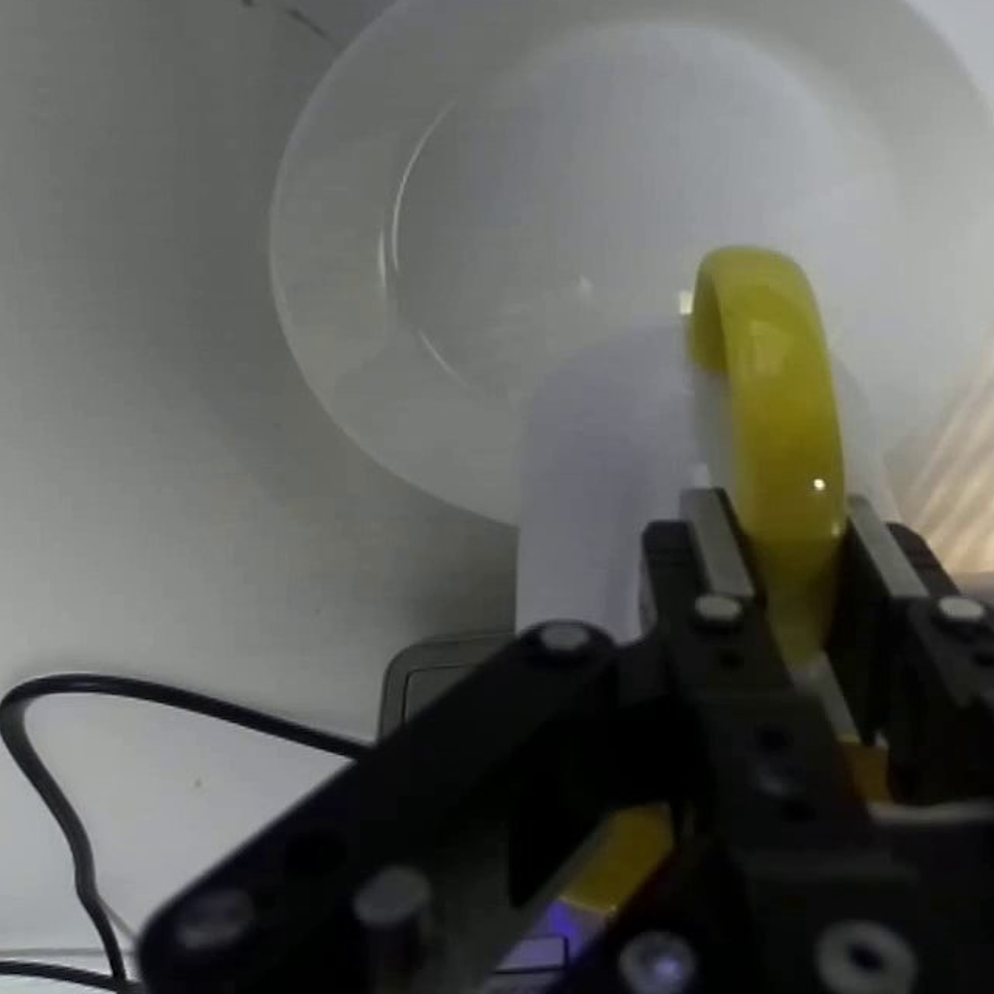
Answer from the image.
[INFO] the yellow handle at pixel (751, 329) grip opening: 0.6 inches
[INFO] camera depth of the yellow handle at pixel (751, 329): 6.4 inches
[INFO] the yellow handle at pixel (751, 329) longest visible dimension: 2.4 inches
